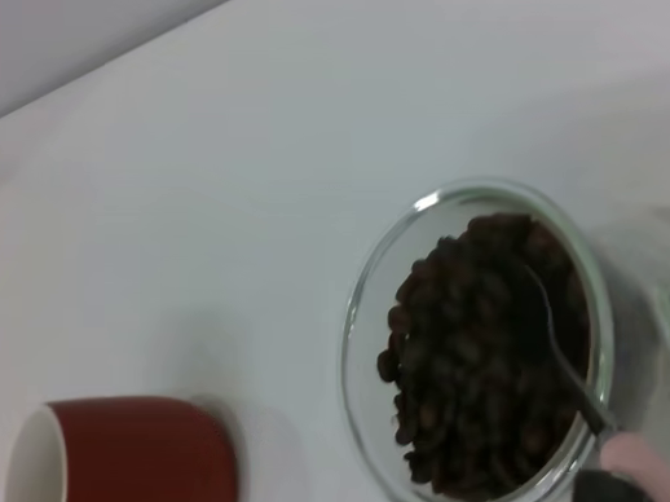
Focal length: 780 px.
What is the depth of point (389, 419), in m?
0.224
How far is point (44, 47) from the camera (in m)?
0.577
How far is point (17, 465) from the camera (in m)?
0.392
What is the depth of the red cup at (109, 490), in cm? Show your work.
Physical span ≈ 11.3 cm
Endpoints: (7, 490), (237, 490)
Span in the image = 237 - 7 = 230 px
Distance from the camera = focal length · physical span / span in the image = 780 · 11.3 / 230 = 38.3 cm
